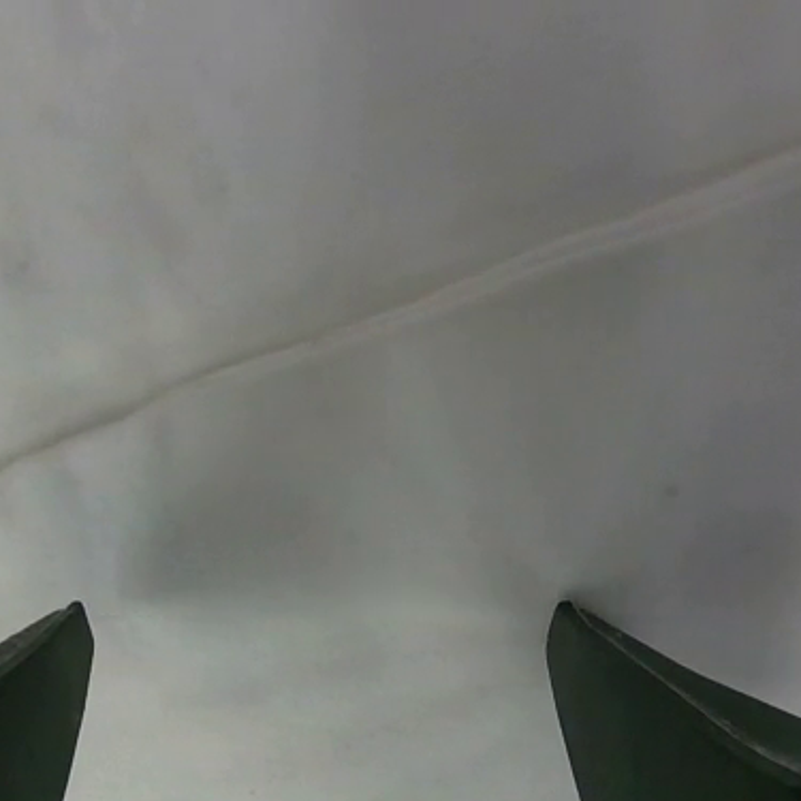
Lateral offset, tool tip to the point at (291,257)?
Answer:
Left by 4 millimetres
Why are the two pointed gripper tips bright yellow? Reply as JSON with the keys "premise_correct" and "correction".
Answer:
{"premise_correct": false, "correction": "The two gripper tips are dark, nearly black, not bright yellow."}
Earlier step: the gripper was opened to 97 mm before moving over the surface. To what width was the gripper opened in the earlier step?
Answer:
97 mm
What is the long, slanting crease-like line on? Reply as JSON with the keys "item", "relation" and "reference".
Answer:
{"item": "long crease-like line", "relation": "on", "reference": "pale grey surface"}
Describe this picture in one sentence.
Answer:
A pale, greyish surface fills the view, crossed by a slanting crease or seam, with two dark gripper tips at the bottom.
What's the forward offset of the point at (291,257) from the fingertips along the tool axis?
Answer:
39 millimetres
